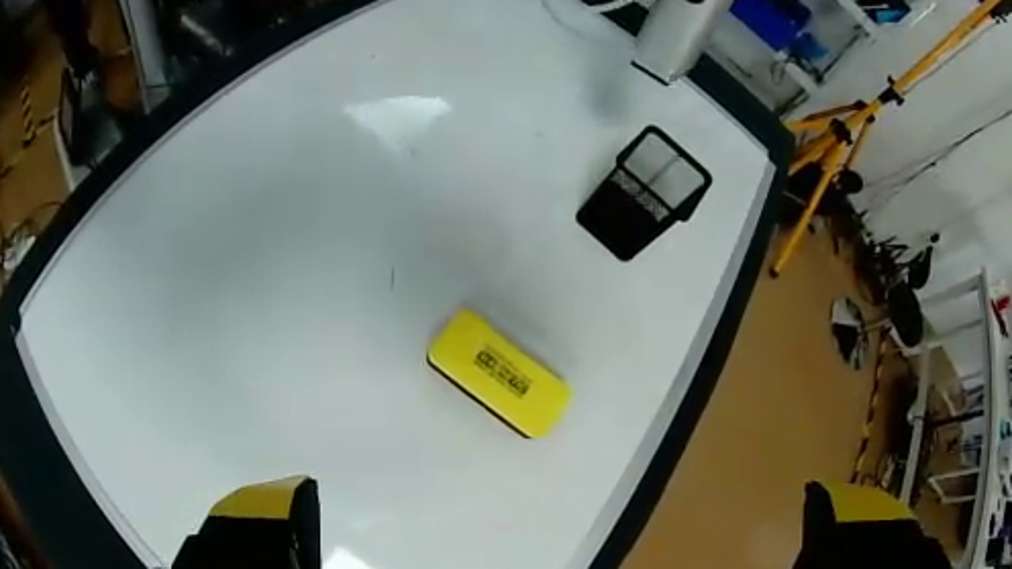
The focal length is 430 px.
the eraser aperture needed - 0.05 meters
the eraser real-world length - 0.12 meters
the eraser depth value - 0.31 meters
